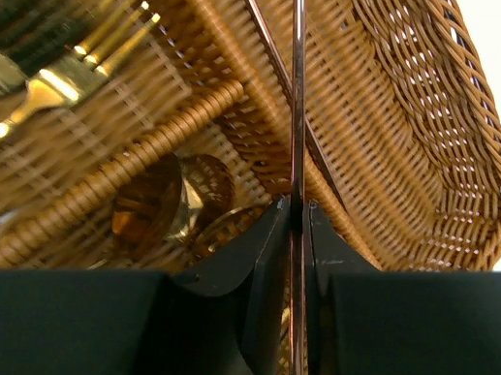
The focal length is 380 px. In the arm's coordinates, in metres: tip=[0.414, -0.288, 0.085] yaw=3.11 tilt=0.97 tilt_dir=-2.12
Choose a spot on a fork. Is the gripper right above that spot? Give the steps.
Fork: at (61, 84)
Spot straight below the gripper: (230, 189)
Error right in the image ≈ -0.073 m
Error up in the image ≈ 0.049 m
Image right, in the arm's axes = (cos(yaw), sin(yaw)) = (cos(3.11), sin(3.11)) = (-1.000, 0.032)
Image up, in the arm's axes = (-sin(yaw), cos(yaw)) = (-0.032, -1.000)
Move = error right · image right + error up · image up = -0.073 · (-1.000, 0.032) + 0.049 · (-0.032, -1.000) = (0.071, -0.051) m
Goal = tip + move = (0.414, -0.288) + (0.071, -0.051) = (0.485, -0.339) m
Length of the move = √(0.071² + (-0.051)²) = 0.087 m
Lined up (within 0.02 m)? 0.087 ≥ 0.02, so no
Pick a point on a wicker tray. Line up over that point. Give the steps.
Wicker tray: at (403, 117)
Spot straight below the gripper: (230, 189)
Error right in the image ≈ 0.127 m
Error up in the image ≈ 0.041 m
Image right, in the arm's axes = (cos(yaw), sin(yaw)) = (cos(3.11), sin(3.11)) = (-1.000, 0.032)
Image up, in the arm's axes = (-sin(yaw), cos(yaw)) = (-0.032, -1.000)
Move = error right · image right + error up · image up = 0.127 · (-1.000, 0.032) + 0.041 · (-0.032, -1.000) = (-0.128, -0.037) m
Goal = tip + move = (0.414, -0.288) + (-0.128, -0.037) = (0.286, -0.325) m
Length of the move = √((-0.128)² + (-0.037)²) = 0.133 m
Lined up before moving (within 0.02 m)? 0.133 ≥ 0.02, so no
